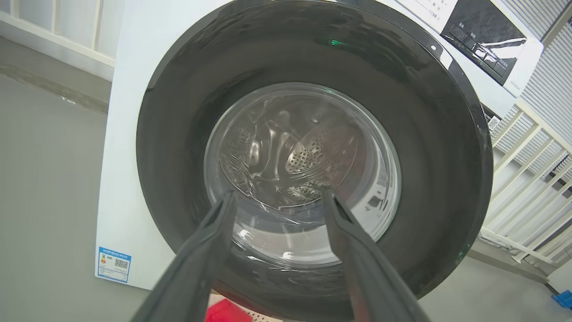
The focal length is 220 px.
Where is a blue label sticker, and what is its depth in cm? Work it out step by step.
Location: (114, 262)
Edge pixels: (98, 261), (129, 269)
Size in pixels = sqrt((129 - 98)^2 + (269 - 261)^2) = 32 px
Physical size ≈ 6.4 cm
Distance from the camera = focal length * physical size / size in pixels = 220 * 6.4 / 32 = 44.0 cm
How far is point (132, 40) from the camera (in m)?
0.246
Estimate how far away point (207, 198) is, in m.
0.354
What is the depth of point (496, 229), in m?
1.325
